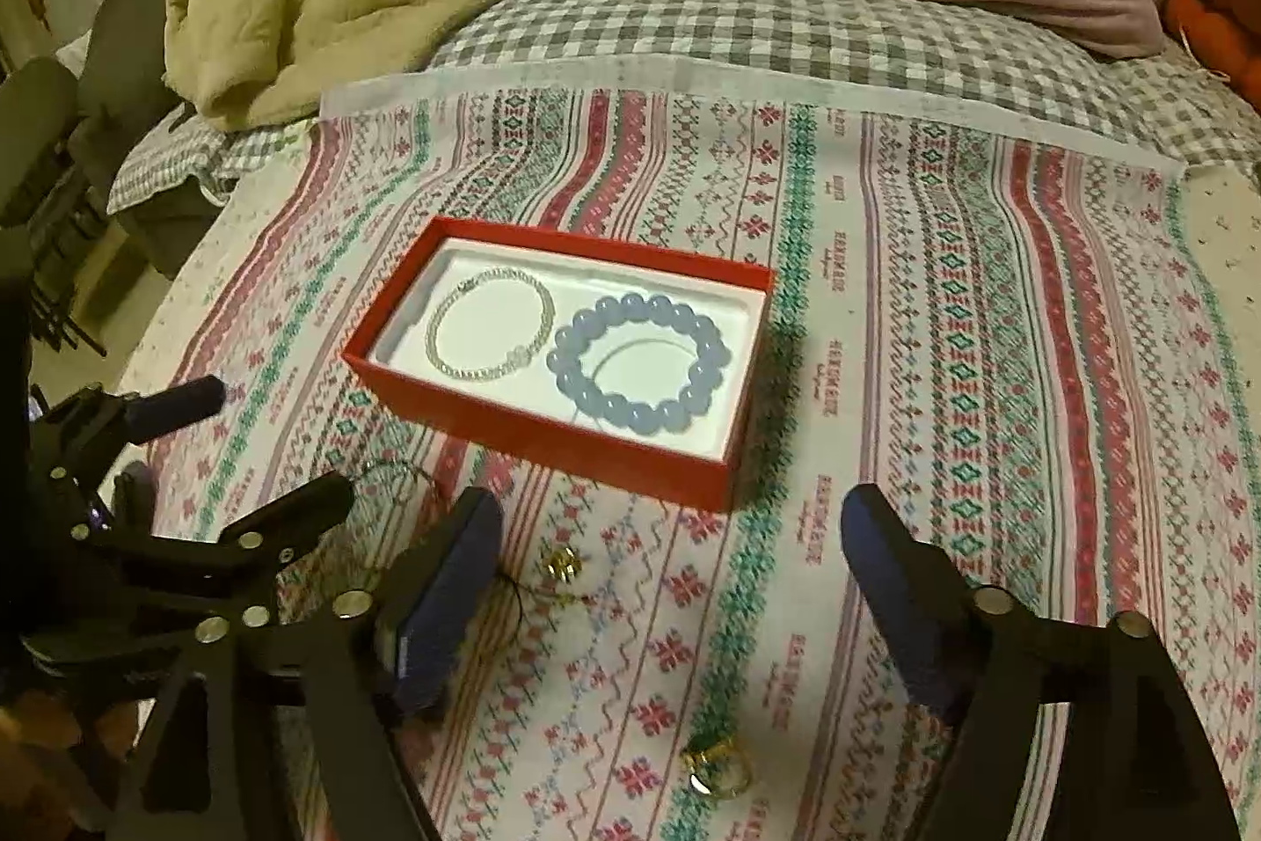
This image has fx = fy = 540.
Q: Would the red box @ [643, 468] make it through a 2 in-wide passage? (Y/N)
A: N.
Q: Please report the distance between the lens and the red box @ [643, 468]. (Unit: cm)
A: 20.1 cm.
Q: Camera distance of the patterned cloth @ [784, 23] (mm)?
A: 382 mm.
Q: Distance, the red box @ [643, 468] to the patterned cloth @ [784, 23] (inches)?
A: 14.8 in.
